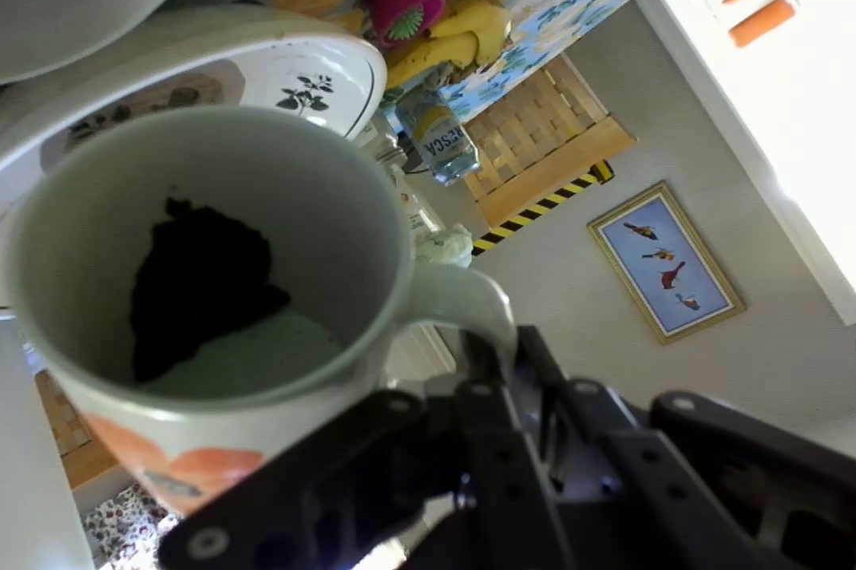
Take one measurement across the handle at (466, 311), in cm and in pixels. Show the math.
Real size: about 3.0 cm
Opposite edges: (412, 281), (516, 339)
Size in pixels = sqrt((516 - 412)^2 + (339 - 281)^2) = 119 px
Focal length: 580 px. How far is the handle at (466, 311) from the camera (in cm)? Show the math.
Distance from the camera = focal length * real size / size in pixels = 580 * 3.0 / 119 = 14.6 cm
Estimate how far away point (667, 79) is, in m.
2.10
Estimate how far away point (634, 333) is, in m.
2.01
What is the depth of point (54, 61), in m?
0.21
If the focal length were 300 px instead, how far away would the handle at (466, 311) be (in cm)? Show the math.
Distance from the camera = focal length * real size / size in pixels = 300 * 3.0 / 119 = 7.6 cm
